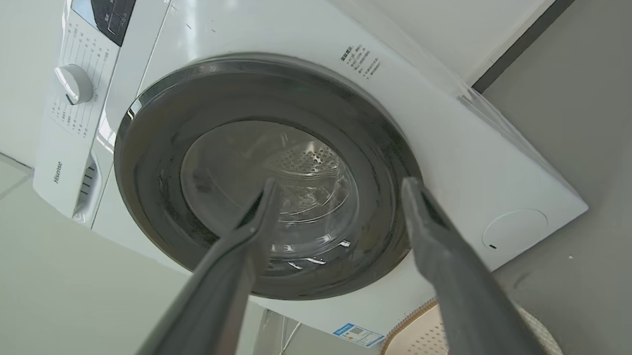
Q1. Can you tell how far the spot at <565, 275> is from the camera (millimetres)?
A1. Around 516mm.

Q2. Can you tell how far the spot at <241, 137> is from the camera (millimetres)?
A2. Around 532mm.

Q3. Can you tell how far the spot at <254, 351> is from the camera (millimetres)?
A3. Around 1412mm.

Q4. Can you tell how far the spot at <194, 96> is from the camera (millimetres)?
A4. Around 408mm.

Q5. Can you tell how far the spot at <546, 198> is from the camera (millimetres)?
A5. Around 494mm.

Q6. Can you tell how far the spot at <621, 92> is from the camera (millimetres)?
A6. Around 571mm.

